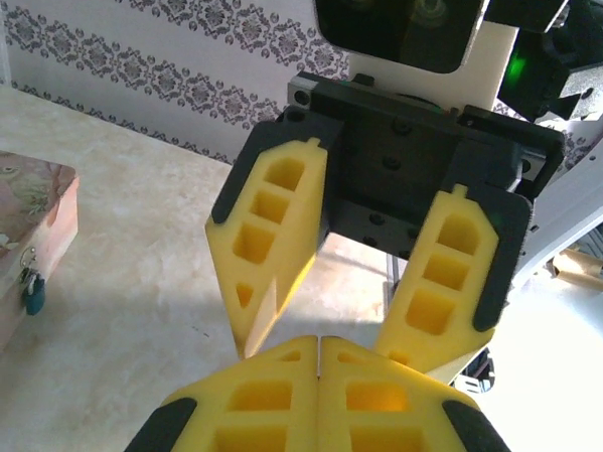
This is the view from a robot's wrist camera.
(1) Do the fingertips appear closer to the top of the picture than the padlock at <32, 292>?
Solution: no
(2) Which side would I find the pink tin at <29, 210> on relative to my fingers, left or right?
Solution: left
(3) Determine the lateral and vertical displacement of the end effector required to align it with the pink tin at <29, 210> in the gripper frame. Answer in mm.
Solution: left: 267 mm and down: 85 mm
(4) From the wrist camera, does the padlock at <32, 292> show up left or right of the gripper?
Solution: left
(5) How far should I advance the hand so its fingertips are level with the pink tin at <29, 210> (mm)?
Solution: 255 mm
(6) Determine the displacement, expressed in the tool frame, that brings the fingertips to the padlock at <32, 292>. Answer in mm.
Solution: left: 258 mm, down: 147 mm and forward: 215 mm
